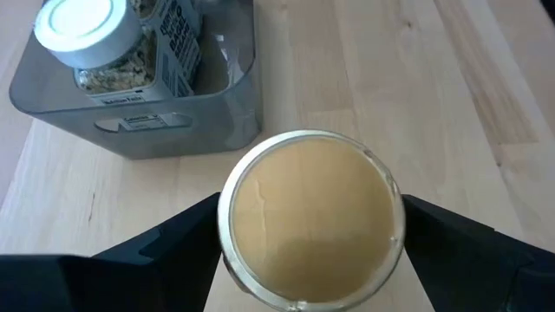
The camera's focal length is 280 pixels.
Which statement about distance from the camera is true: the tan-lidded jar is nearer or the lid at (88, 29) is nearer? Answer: the tan-lidded jar is nearer
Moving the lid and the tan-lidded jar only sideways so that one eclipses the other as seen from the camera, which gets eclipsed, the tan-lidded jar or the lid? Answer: the lid
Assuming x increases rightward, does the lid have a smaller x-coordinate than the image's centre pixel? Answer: yes
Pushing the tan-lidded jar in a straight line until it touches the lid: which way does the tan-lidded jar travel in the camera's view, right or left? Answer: left
